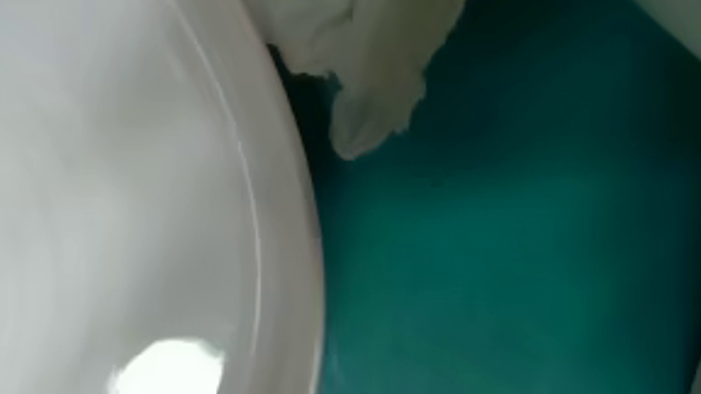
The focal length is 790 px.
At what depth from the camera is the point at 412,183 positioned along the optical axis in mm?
135

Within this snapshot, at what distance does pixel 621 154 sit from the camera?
0.131m

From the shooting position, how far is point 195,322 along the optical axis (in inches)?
5.27

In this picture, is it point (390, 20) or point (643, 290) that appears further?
point (643, 290)

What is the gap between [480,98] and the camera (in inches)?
5.14

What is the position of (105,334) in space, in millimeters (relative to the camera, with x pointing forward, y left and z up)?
(136, 44, -24)

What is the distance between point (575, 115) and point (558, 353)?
41 mm

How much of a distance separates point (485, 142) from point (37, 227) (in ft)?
0.250

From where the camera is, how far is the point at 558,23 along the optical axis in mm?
127

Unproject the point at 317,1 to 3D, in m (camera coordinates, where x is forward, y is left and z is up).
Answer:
(0.117, 0.005, 0.028)

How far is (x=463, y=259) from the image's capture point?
0.138m

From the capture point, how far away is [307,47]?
11.8 centimetres

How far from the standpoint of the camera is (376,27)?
0.379 feet

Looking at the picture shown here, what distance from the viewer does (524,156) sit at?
5.22 inches

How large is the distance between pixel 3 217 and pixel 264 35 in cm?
5.6

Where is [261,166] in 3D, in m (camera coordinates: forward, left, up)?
(0.123, 0.014, 0.005)

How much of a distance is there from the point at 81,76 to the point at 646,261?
0.096 m

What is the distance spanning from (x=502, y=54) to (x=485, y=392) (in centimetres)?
5.9
